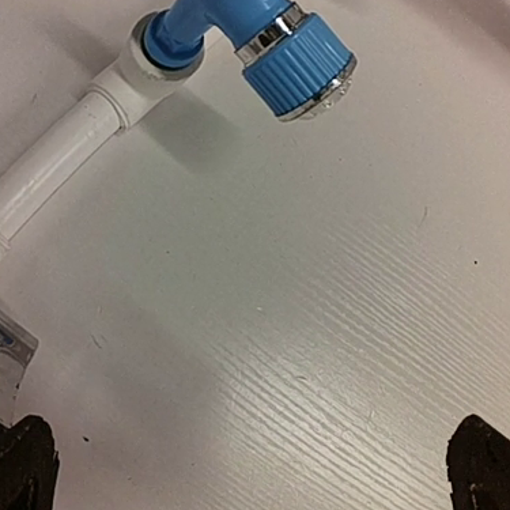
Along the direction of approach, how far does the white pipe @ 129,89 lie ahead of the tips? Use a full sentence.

Counting only the direction the gripper points, the white pipe @ 129,89 is ahead of the jaw tips by 170 millimeters.

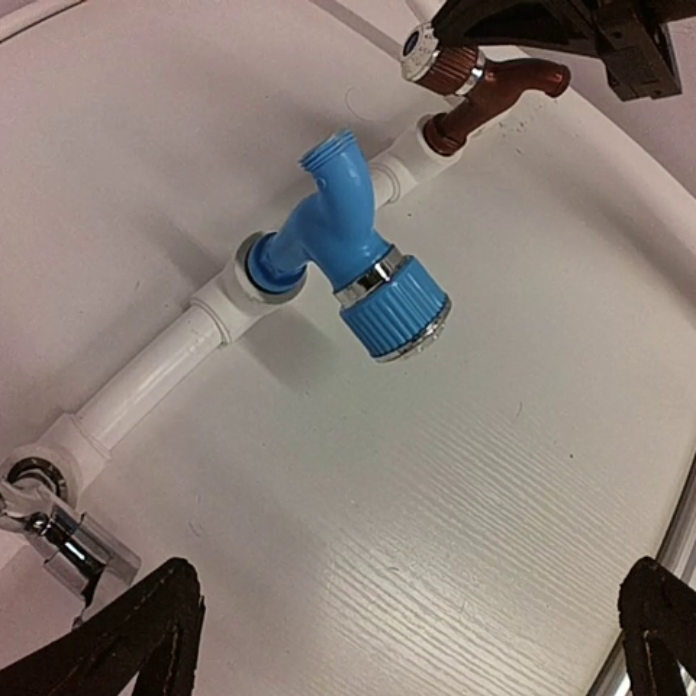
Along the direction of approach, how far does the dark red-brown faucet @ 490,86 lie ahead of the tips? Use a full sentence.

Counting only the direction the gripper points, the dark red-brown faucet @ 490,86 is ahead of the jaw tips by 226 millimeters.

